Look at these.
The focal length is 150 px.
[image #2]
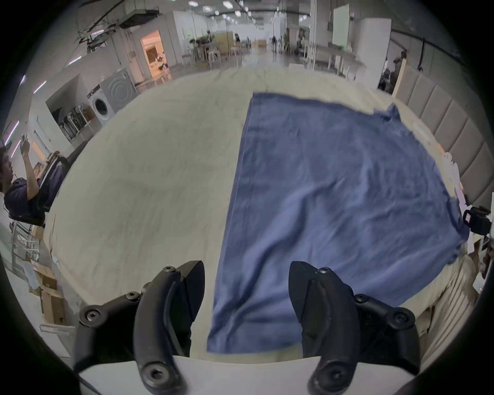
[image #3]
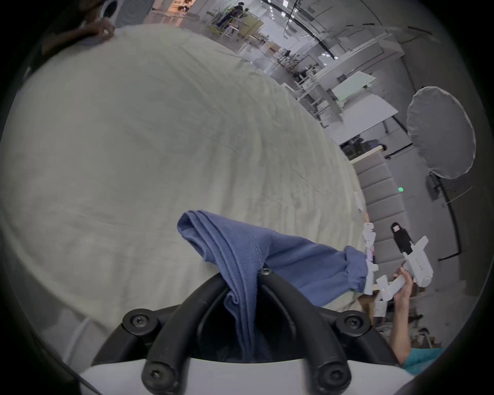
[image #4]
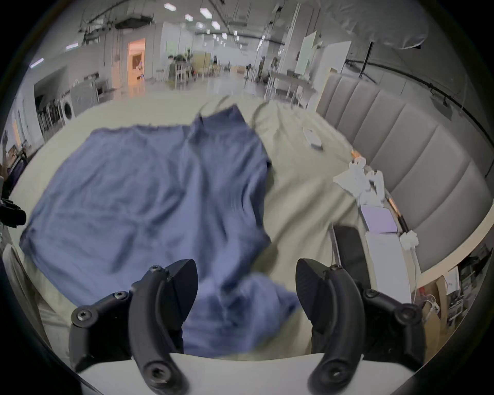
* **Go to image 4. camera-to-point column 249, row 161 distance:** 12 inches.
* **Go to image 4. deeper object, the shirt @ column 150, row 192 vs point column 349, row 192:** Point column 349, row 192.
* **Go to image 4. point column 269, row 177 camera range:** 12 inches.
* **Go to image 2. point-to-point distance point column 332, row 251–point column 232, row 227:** 5 inches.
